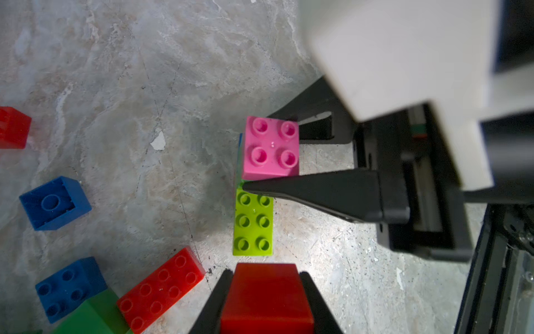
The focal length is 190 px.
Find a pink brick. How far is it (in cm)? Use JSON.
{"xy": [271, 136], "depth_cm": 10.9}
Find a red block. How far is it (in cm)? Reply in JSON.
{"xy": [156, 294], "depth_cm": 15.8}
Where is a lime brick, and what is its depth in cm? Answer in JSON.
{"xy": [253, 224], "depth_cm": 14.0}
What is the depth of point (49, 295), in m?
0.145
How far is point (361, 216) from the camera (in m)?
0.083
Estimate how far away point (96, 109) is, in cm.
20.4
